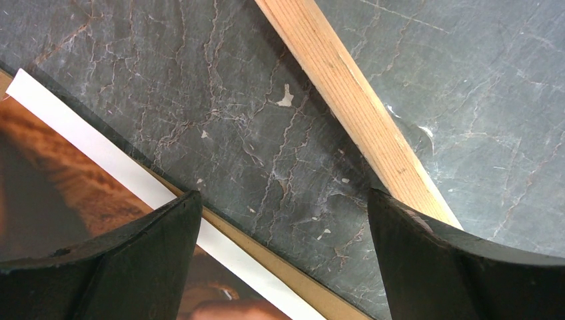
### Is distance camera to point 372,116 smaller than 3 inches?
No.

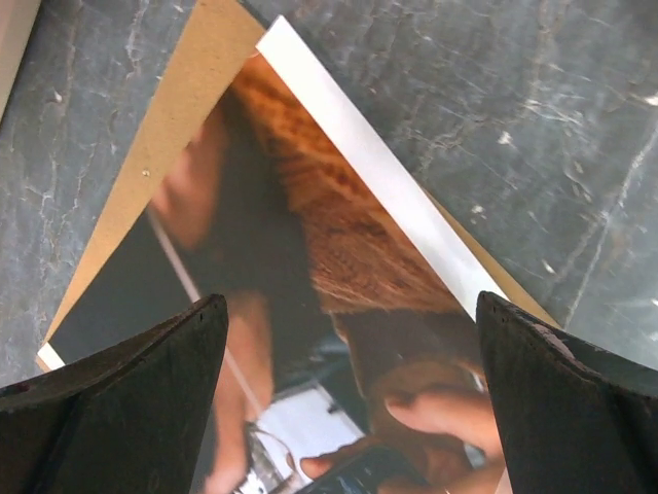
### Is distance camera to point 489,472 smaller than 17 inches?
Yes.

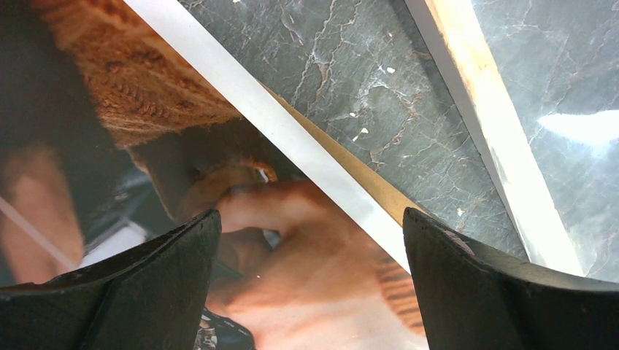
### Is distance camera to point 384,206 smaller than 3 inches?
No.

